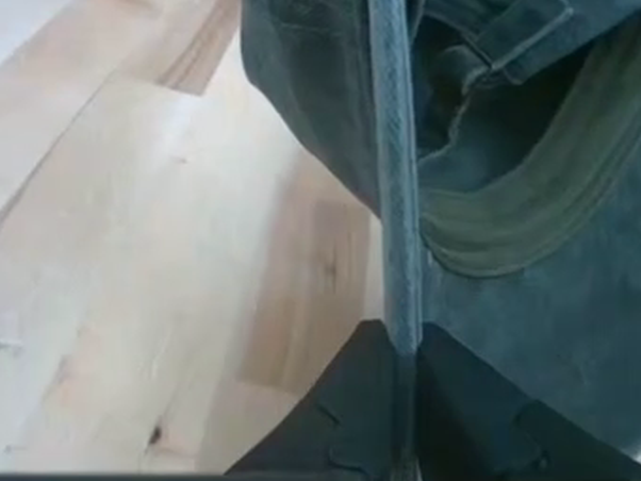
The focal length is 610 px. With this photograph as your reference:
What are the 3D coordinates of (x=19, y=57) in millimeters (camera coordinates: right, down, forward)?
(-141, -86, 293)

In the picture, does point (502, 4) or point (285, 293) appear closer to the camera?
point (502, 4)

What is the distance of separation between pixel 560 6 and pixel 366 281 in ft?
0.464

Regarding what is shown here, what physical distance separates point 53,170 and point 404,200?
197mm

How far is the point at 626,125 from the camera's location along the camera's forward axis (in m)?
0.122

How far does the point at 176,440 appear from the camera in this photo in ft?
0.581

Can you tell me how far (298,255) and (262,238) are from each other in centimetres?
1.6

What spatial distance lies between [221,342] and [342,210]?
0.090m

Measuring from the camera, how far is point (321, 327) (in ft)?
0.720

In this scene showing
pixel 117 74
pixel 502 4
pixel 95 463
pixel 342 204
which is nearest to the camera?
pixel 502 4

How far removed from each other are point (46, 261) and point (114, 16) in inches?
7.35

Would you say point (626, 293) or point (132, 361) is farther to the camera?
point (132, 361)

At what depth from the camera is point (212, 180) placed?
26.3cm

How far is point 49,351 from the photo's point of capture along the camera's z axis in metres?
0.188

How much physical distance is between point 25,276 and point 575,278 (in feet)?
0.559

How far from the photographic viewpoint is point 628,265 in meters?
0.133

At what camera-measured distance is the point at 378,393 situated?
0.251 ft

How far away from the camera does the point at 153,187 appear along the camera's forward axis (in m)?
0.250

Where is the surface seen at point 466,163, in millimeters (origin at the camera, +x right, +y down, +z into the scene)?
(30, -16, 125)

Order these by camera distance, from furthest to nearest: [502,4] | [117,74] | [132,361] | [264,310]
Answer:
[117,74] → [264,310] → [132,361] → [502,4]

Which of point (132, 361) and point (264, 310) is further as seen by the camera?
point (264, 310)

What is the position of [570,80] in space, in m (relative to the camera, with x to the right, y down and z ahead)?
(0.052, -0.033, 0.125)

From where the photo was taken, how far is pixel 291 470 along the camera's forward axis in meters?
0.058
